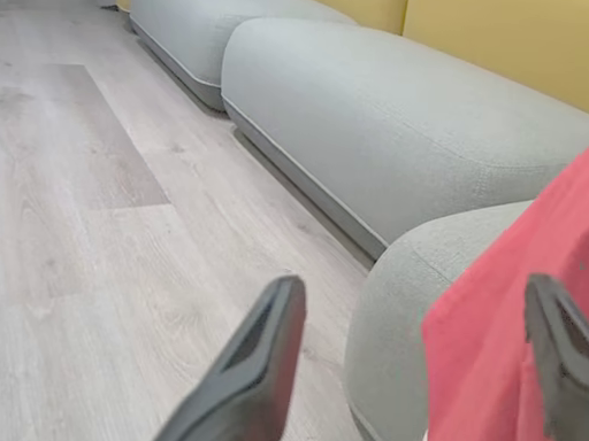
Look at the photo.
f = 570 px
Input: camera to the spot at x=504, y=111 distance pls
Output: about 3.4ft
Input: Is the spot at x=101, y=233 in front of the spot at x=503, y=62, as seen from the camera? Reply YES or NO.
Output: YES
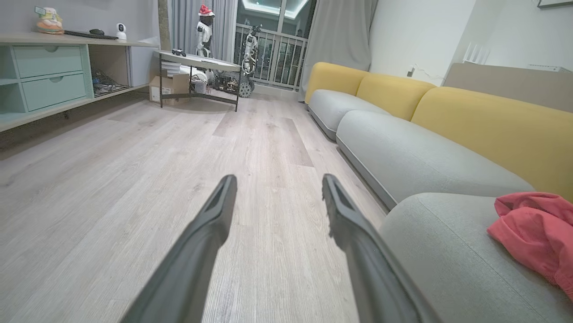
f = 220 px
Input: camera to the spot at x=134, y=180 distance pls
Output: about 3.2ft
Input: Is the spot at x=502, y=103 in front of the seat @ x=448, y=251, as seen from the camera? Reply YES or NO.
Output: NO
